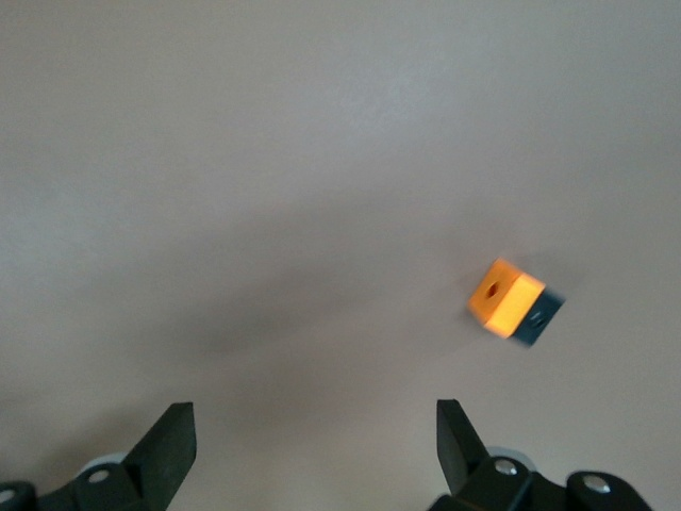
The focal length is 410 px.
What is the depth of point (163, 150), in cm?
50.2
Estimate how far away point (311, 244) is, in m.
0.53
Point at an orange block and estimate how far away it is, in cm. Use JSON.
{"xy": [509, 301], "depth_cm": 47.8}
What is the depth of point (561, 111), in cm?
49.8
